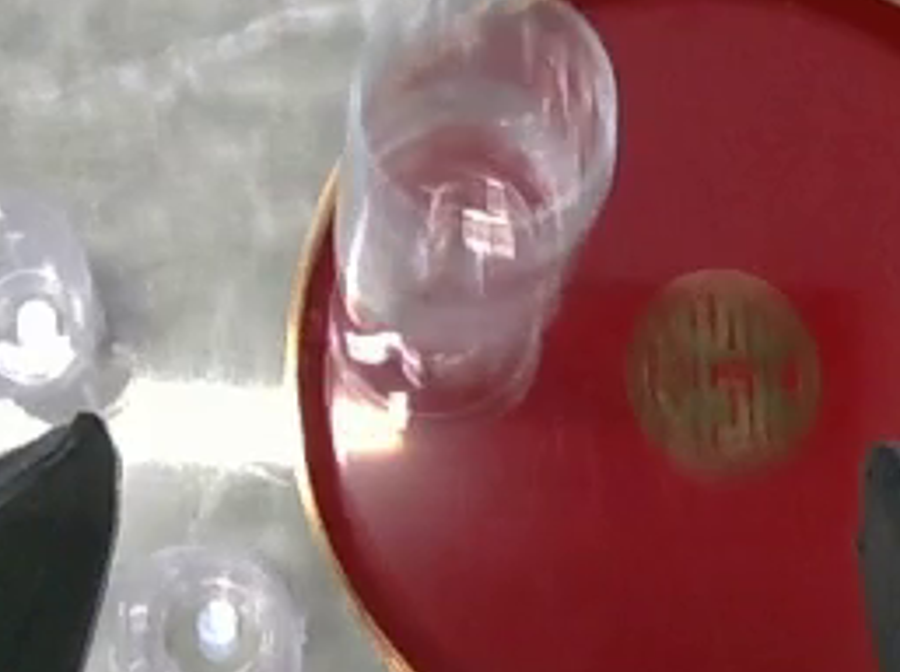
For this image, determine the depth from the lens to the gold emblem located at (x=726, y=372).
It's roughly 0.487 meters from the lens.
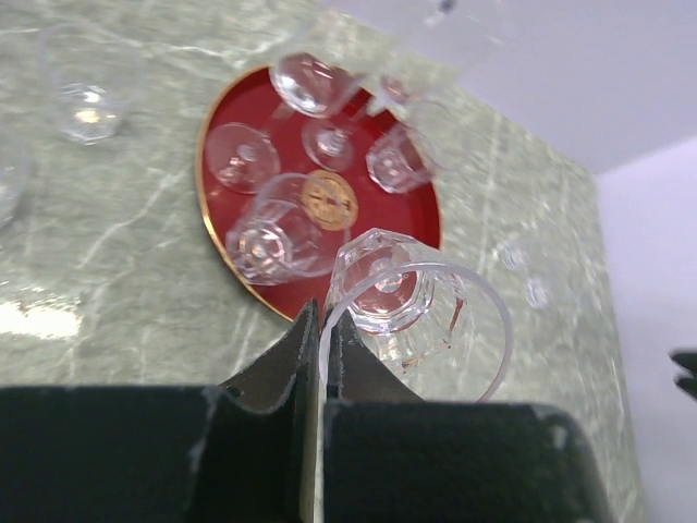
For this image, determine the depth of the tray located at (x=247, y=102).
It's roughly 0.434 meters from the lens.
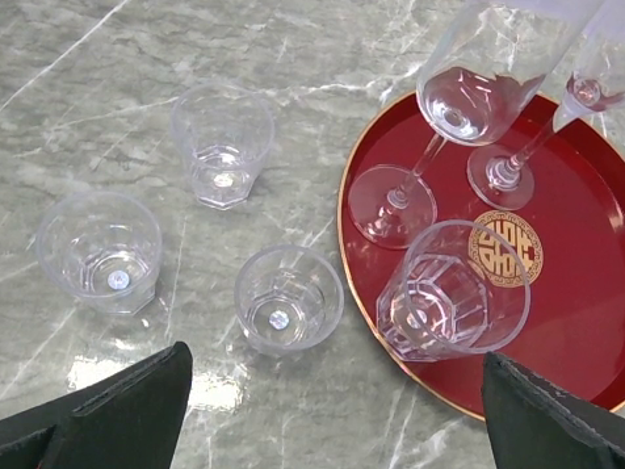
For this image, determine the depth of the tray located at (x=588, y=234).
It's roughly 0.462 meters from the lens.
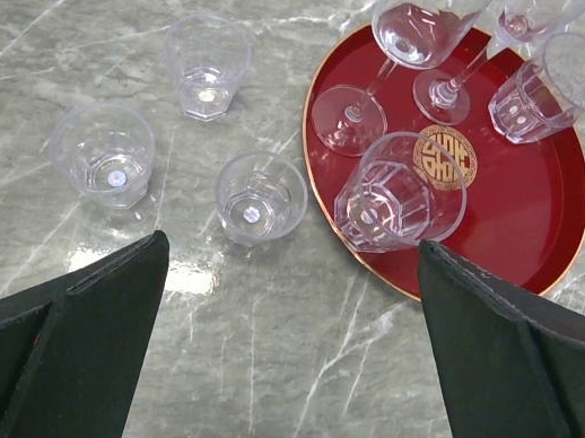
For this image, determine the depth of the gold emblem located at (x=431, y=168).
It's roughly 0.353 meters from the lens.
